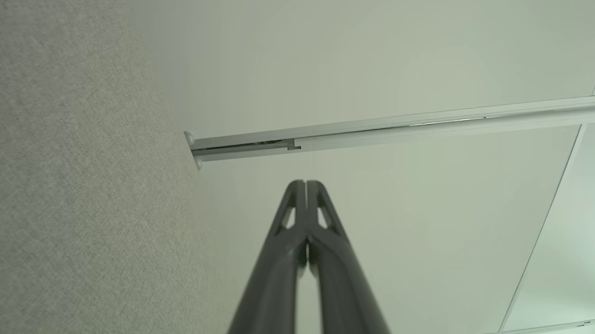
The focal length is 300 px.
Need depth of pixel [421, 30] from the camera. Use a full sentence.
As far as I can tell, pixel [421, 30] is 621 mm from the camera.

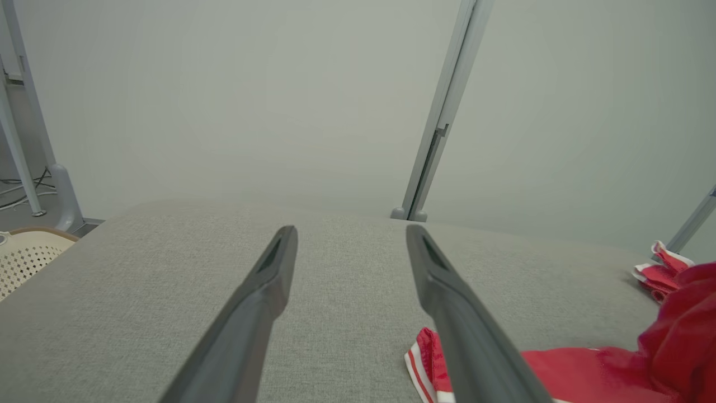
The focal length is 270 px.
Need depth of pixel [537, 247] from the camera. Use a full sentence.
As far as I can tell, pixel [537, 247] is 501 mm from the camera.

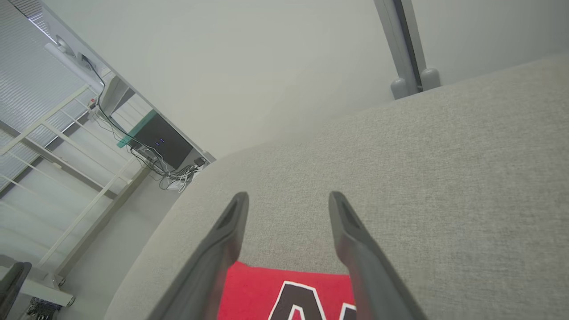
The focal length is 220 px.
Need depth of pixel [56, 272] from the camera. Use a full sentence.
As far as I can tell, pixel [56, 272] is 1936 mm from the camera.

